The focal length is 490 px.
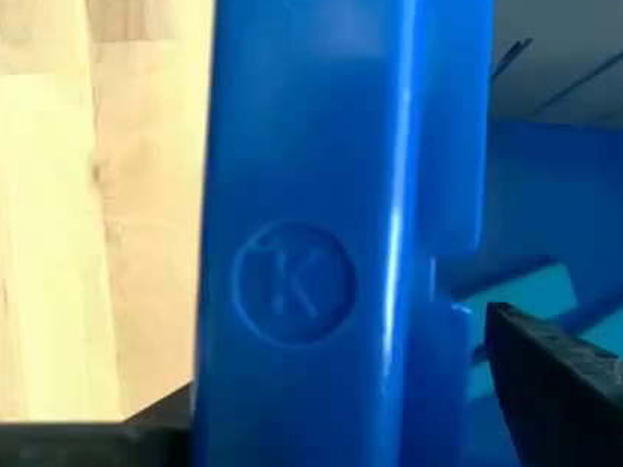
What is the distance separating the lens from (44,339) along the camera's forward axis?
9.40 inches

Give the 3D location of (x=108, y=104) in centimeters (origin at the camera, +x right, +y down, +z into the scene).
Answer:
(-9.3, -6.0, 23.5)

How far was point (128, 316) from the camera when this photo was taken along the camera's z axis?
0.238m

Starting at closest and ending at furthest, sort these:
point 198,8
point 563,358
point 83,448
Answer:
point 83,448 < point 563,358 < point 198,8

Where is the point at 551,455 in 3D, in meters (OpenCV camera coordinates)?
(0.038, 0.035, 0.072)

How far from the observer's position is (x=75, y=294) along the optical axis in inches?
9.37

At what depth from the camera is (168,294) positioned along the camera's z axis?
0.238 metres

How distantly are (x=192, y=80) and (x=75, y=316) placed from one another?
0.124 meters

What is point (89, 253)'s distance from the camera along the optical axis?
0.237 meters

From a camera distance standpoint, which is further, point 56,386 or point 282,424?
point 56,386

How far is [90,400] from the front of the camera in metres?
0.239

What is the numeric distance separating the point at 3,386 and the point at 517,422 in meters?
0.240

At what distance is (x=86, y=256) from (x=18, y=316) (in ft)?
0.136

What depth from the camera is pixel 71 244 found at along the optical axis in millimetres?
237

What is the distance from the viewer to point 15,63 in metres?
0.235

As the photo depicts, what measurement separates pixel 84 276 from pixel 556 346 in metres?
0.218

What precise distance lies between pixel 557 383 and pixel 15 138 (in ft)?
0.816

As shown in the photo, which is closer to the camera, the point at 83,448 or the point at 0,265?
the point at 83,448

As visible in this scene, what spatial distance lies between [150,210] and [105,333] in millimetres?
62

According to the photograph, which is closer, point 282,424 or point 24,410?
point 282,424

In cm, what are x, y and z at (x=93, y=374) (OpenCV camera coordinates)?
(-10.2, 6.7, 23.9)

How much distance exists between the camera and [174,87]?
23.4 centimetres

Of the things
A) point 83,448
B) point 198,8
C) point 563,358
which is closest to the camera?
point 83,448
